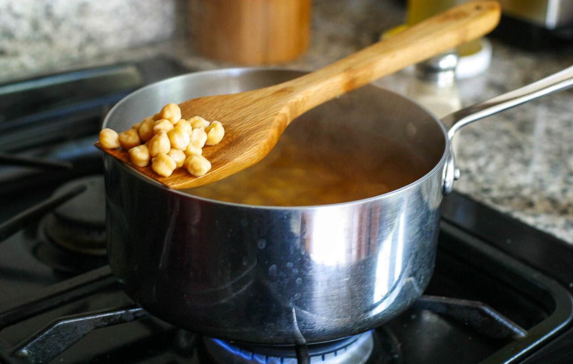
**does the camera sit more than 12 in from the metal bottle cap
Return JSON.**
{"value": true}

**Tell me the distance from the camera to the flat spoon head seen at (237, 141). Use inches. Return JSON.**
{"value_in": 20.9}

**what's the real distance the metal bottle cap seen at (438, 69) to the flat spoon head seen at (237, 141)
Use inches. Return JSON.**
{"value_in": 8.8}

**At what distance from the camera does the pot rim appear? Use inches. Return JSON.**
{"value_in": 17.8}

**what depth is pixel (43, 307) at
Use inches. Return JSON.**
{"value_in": 22.6}

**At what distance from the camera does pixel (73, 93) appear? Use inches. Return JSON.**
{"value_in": 31.7}

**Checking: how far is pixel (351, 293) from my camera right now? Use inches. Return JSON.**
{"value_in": 19.0}

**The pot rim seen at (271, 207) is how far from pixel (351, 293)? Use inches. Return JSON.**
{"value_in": 2.6}

